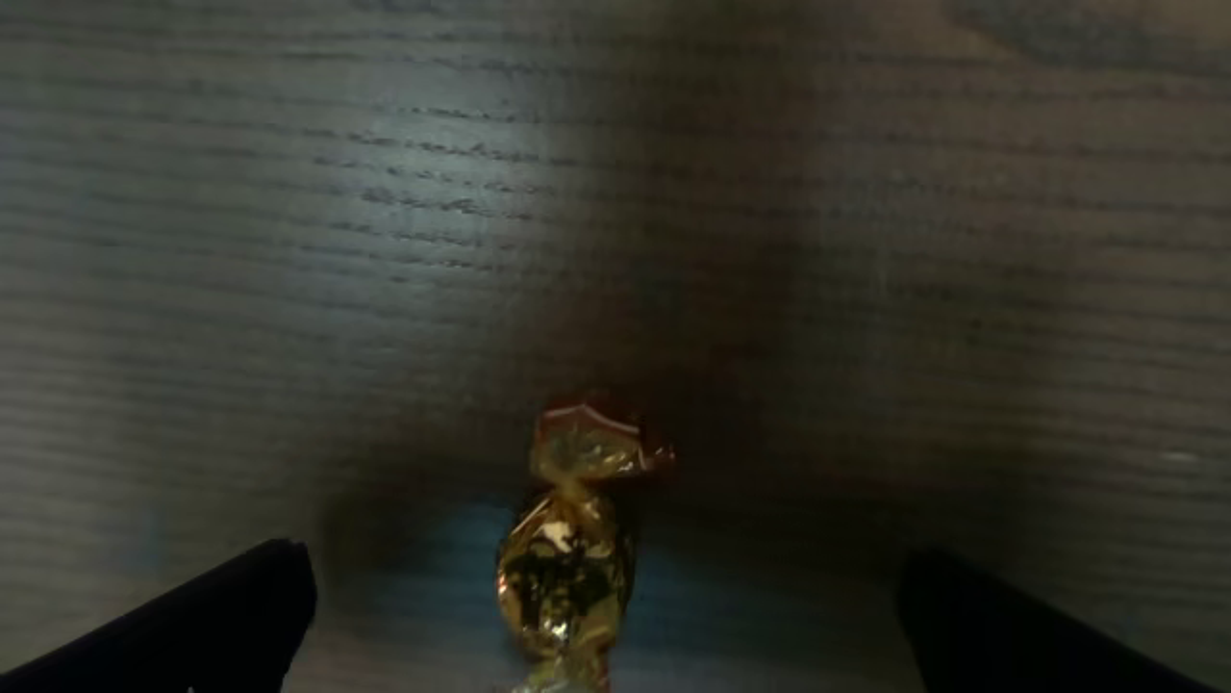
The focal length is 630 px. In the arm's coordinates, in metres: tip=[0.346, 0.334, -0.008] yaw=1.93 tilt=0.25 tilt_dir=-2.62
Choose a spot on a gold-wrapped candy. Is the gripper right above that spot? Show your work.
Gold-wrapped candy: at (574, 543)
Spot straight below the gripper: (613, 546)
Gap right in the image ~ -0.005 m
Gap up in the image ~ 0.005 m
Image right, in the arm's axes = (cos(yaw), sin(yaw)) = (cos(1.93), sin(1.93)) = (-0.352, 0.936)
Image up, in the arm's axes = (-sin(yaw), cos(yaw)) = (-0.936, -0.352)
Move = gap right * image right + gap up * image up = -0.005 * (-0.352, 0.936) + 0.005 * (-0.936, -0.352) = (-0.003, -0.006) m
Goal = tip + move = (0.346, 0.334) + (-0.003, -0.006) = (0.343, 0.328) m
Distance to move = sqrt((-0.003)**2 + (-0.006)**2) = 0.007 m
Lined up (within 0.02 m)? 0.007 < 0.02, so yes
